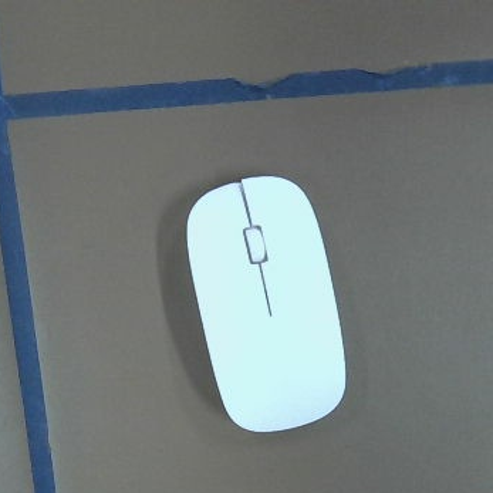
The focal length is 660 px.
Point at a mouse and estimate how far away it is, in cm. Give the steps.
Location: (259, 269)
Edge pixels: (240, 179), (293, 428)
Apparent size = sqrt((293 - 240)^2 + (428 - 179)^2) = 255 px
Physical size ≈ 11.3 cm
Distance = focal length * physical size / apparent size = 660 * 11.3 / 255 = 29.2 cm
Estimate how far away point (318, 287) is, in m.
0.280
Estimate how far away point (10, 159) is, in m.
0.283
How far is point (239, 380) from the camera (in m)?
0.288
